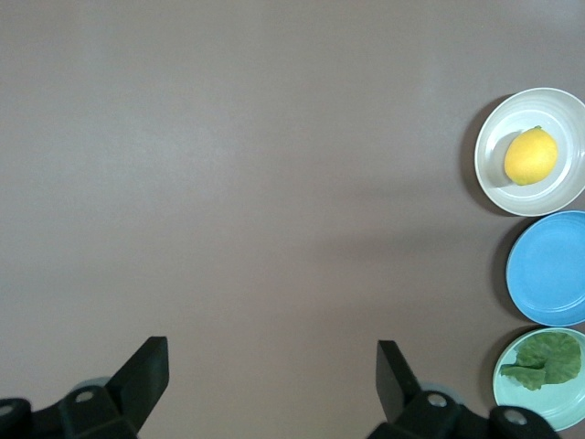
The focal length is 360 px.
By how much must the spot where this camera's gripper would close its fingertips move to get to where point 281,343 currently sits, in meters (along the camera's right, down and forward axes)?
(-0.013, 0.143, 0.441)

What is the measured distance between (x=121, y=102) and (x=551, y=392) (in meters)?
0.872

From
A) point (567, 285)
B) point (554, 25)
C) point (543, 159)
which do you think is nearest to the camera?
point (543, 159)

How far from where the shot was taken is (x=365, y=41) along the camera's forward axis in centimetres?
54.0

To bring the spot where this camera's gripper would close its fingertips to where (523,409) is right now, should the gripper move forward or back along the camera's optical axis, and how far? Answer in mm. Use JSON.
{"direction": "back", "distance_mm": 65}

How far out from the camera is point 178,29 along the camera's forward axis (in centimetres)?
52.8

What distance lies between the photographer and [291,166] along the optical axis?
0.564 m

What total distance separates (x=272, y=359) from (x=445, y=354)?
30.2cm

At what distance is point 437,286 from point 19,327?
2.311 ft

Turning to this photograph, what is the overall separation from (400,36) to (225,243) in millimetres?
425

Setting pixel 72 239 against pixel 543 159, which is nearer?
pixel 543 159

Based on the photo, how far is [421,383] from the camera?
0.623m

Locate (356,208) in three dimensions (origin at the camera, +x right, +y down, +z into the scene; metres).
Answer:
(0.099, -0.024, 0.577)

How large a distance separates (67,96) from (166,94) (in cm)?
15.2

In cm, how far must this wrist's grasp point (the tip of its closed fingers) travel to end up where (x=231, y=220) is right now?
42.4

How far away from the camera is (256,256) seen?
1.910 feet

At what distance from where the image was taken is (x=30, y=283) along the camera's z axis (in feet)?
1.889

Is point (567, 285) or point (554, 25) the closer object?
point (554, 25)

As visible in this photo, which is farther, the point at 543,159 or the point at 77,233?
the point at 77,233

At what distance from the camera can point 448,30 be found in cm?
54.2

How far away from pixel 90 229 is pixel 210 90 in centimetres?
29.3

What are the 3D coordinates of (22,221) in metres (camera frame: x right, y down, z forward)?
(-0.436, -0.003, 0.561)

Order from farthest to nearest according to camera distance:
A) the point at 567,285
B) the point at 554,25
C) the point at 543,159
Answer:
the point at 567,285 → the point at 554,25 → the point at 543,159

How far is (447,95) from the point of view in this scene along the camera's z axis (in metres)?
0.556

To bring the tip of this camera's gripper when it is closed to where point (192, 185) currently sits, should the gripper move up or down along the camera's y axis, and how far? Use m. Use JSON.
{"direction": "up", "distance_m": 0.123}

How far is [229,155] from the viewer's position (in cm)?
55.8

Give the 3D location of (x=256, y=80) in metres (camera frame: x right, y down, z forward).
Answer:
(-0.060, -0.220, 0.543)
